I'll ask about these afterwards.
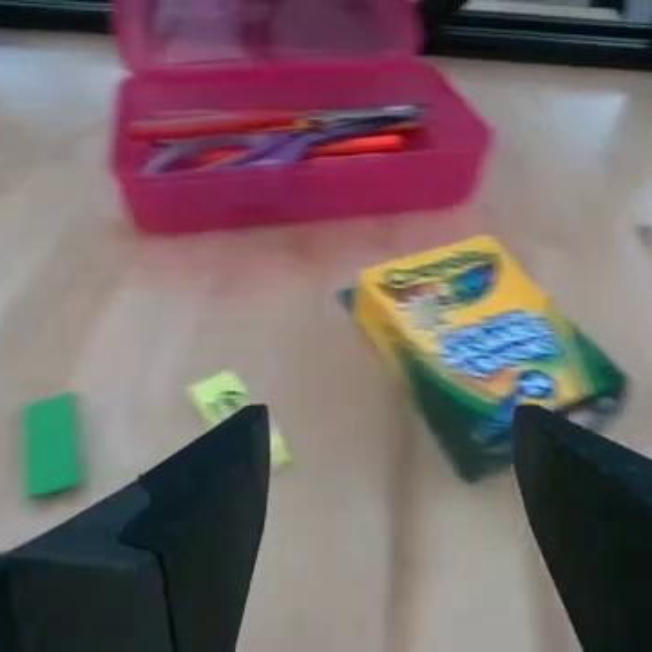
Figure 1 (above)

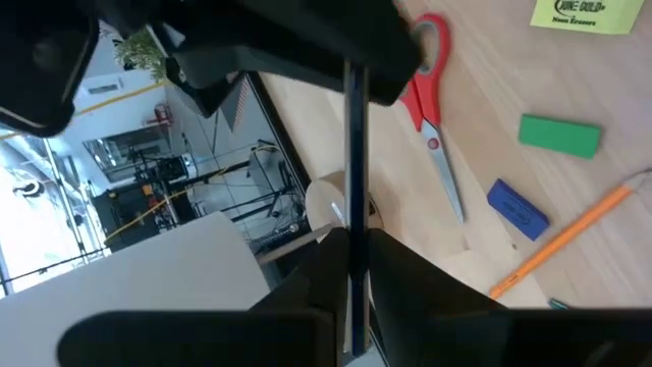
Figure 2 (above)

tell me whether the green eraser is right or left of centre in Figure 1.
left
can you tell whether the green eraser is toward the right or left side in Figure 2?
right
